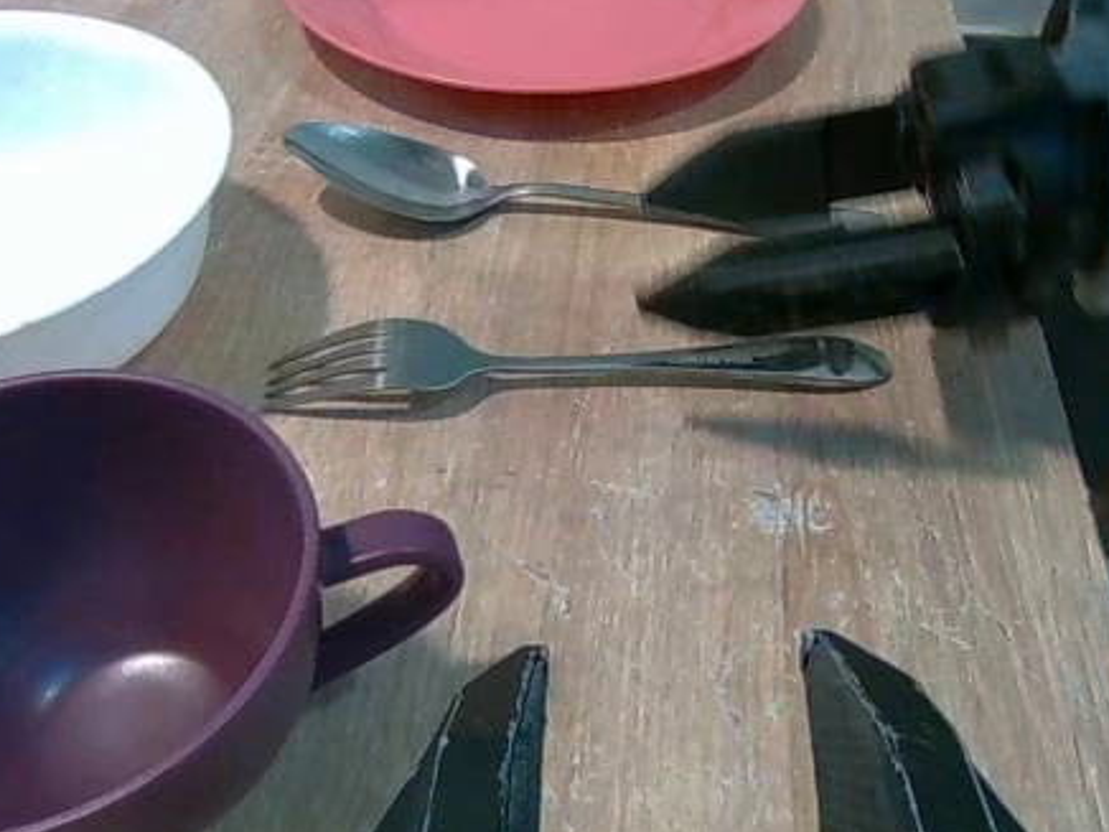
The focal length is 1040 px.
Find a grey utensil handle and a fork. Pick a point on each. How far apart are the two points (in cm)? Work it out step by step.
Grey utensil handle: at (815, 362), depth ≈ 29.4 cm
Fork: at (408, 362), depth ≈ 28.5 cm
Gap across the image ≈ 11.4 cm
Depth gap = 29.4 - 28.5 = 0.9 cm
Distance = √(gap across the image² + depth gap²) = √(11.4² + 0.9²) = 11.4 cm
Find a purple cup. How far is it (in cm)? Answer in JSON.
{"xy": [41, 639], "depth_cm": 21.5}
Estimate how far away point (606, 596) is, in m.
0.246
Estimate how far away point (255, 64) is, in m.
0.385
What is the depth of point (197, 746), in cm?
15.1
